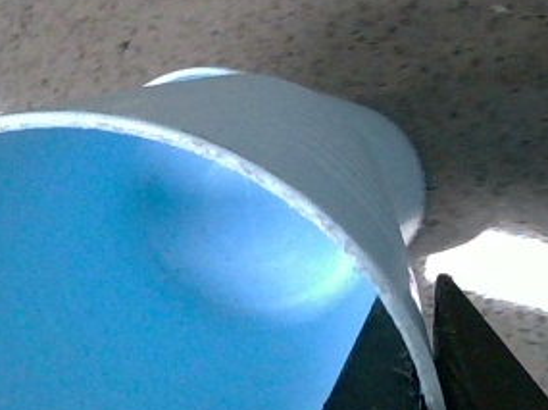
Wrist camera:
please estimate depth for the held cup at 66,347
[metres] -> Approximately 0.149 metres.
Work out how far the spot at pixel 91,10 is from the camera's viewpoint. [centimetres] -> Estimated at 30.1 centimetres.
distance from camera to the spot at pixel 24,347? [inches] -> Roughly 5.5 inches from the viewpoint.
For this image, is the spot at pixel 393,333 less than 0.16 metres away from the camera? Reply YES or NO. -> YES
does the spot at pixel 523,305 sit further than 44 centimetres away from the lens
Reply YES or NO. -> NO
